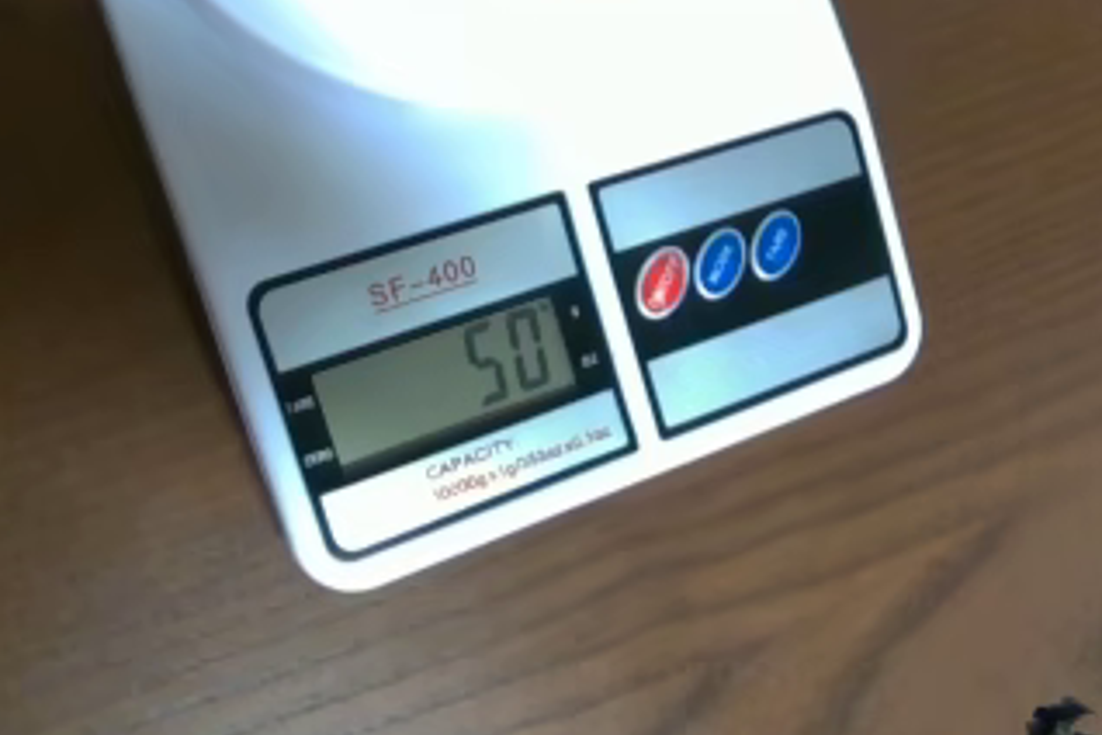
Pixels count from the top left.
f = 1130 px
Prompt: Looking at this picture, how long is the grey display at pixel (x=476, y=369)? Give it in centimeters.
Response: 5.0 cm.

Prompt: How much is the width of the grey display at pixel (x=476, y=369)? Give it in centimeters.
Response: 1.8 cm.

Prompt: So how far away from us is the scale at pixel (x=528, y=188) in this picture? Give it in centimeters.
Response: 22.5 cm.

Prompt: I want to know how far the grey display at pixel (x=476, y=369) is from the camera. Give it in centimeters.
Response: 22.2 cm.

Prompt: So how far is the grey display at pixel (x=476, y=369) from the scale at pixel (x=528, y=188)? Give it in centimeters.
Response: 3.8 cm.

